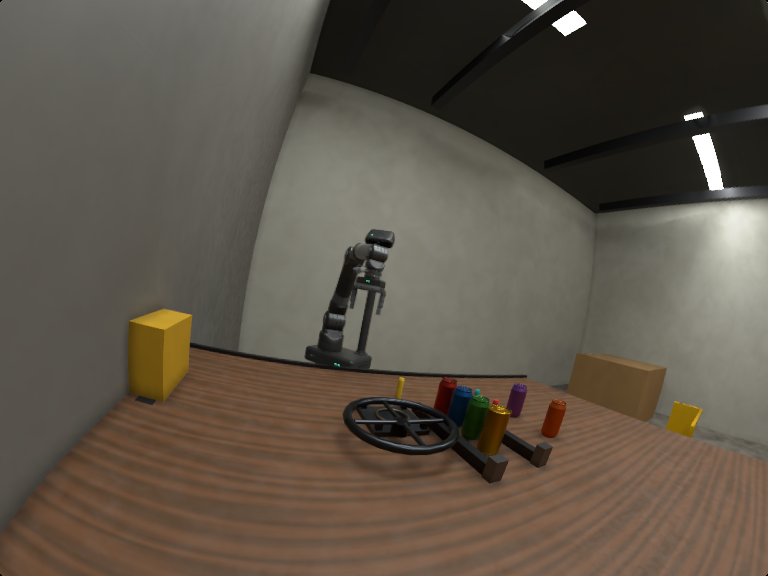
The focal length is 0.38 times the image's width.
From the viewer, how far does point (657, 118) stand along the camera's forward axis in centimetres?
188.1

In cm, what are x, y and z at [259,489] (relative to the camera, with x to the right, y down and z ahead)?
(-20.3, 32.9, 35.9)

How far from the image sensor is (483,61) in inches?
76.86

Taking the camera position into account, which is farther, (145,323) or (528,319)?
(528,319)

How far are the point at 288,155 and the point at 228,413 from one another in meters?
3.126

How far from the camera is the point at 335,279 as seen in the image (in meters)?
3.281

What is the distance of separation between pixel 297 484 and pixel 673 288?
6100 millimetres

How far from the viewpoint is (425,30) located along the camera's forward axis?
80.52 inches

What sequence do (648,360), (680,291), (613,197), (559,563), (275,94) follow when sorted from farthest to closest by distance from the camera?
(613,197)
(648,360)
(680,291)
(275,94)
(559,563)

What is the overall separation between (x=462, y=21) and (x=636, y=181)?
12.884 feet

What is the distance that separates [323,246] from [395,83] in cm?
229.8

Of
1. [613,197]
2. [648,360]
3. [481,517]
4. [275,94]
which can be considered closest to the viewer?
[481,517]

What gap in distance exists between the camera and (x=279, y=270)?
3.051 meters

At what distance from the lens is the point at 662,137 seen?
1.785 meters

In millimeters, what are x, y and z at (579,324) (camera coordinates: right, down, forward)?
(4117, 769, 5079)

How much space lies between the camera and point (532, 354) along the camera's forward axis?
4.546 metres

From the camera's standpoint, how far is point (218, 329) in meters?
1.632

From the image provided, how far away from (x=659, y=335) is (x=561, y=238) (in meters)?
2.711

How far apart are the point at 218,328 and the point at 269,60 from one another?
1.581m

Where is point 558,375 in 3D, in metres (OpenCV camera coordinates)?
(3.534, 1.772, 4.921)

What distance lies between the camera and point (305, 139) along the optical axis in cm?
304.1

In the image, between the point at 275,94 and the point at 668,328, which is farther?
the point at 668,328

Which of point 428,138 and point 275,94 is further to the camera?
point 428,138
